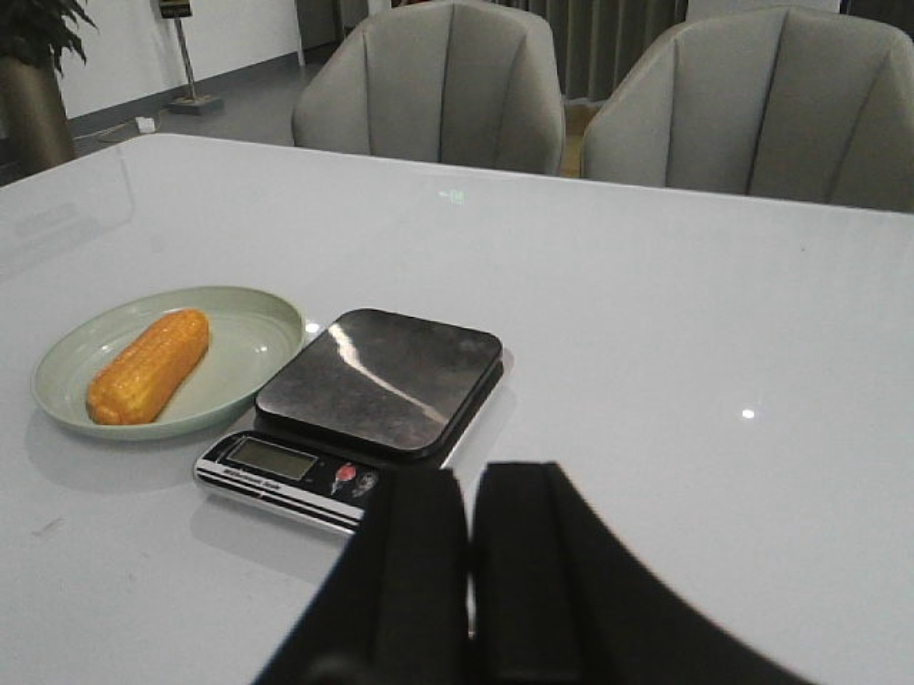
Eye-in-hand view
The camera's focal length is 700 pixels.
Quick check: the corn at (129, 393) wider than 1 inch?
yes
